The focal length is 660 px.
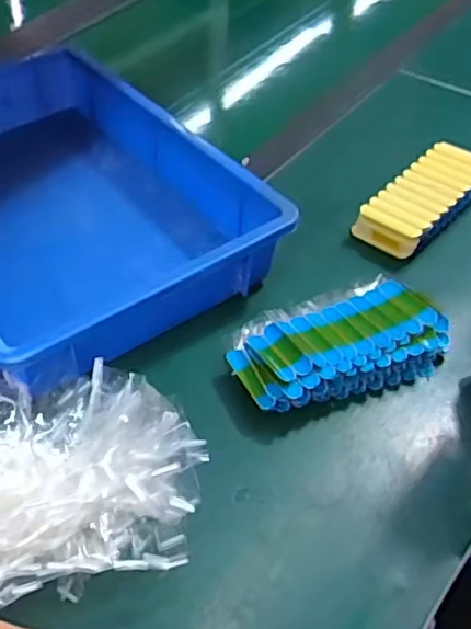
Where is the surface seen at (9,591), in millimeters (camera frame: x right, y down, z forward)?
(-140, 172, 394)

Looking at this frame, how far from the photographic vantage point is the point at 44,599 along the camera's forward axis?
43.0cm

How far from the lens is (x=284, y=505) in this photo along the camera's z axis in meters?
0.501

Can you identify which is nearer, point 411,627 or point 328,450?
point 411,627

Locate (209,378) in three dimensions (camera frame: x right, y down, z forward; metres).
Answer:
(-0.023, 0.053, 0.553)

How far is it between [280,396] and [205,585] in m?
0.151

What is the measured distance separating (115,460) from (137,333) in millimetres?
171

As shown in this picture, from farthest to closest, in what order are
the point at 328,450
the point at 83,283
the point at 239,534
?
the point at 83,283, the point at 328,450, the point at 239,534

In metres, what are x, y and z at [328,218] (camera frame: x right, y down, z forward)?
(0.091, -0.098, 0.703)

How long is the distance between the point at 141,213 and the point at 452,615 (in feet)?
1.764

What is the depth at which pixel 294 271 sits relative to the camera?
0.648 m

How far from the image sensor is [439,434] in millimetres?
568

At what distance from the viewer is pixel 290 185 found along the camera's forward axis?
0.803 metres

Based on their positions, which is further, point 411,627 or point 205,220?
point 205,220

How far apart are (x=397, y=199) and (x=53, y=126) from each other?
477 mm

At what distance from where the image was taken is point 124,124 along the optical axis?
76.7cm

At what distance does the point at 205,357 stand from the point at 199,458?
112mm

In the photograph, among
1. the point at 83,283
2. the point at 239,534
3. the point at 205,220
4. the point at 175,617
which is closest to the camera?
the point at 175,617

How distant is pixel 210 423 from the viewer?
53.1 cm

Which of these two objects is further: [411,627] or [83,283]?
[83,283]

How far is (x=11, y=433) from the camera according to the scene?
0.493 metres

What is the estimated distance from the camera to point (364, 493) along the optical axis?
0.515 metres

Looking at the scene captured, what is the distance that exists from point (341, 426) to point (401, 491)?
0.216 feet
